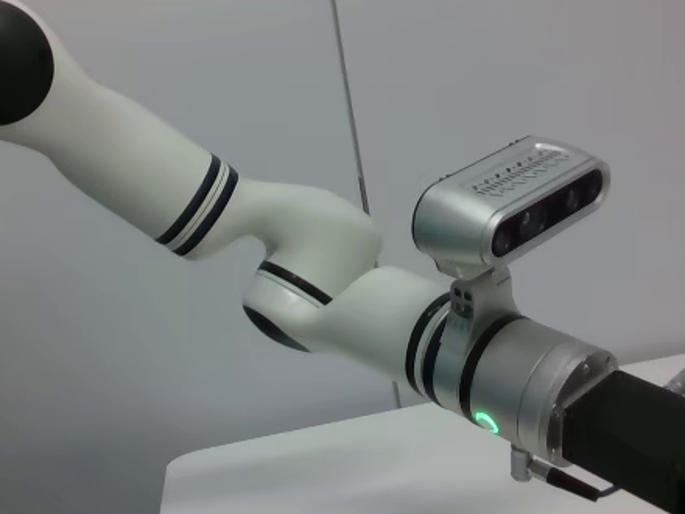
> The spot at <295, 98> is less than 2000 millimetres from camera, true?
Yes
> How much distance separates the camera from the spot at <403, 432>? Reply in plain English.
Measured from the camera, the spot at <403, 432> is 820 millimetres away.
> Depth reading at the spot at <84, 27>? Reply in plain English.
The camera sees the spot at <84, 27> at a depth of 797 millimetres.
> Quick one: depth of the spot at <53, 390>? Reply in plain English.
The depth of the spot at <53, 390> is 845 millimetres.
> From where this photo was taken, how far away is the spot at <122, 17>? Reply in plain English.
The spot at <122, 17> sits 800 millimetres from the camera.
> Checking: how far is the spot at <220, 175> from my camera right now? Reply in plain English.
The picture puts the spot at <220, 175> at a depth of 571 millimetres.
> Looking at this photo, what's the depth of the spot at <42, 42>? Reply in plain English.
The distance between the lens and the spot at <42, 42> is 509 millimetres.
> Length of the straight line joining the spot at <403, 432> and the spot at <122, 17>? Reply in plain English.
The spot at <403, 432> and the spot at <122, 17> are 430 millimetres apart.
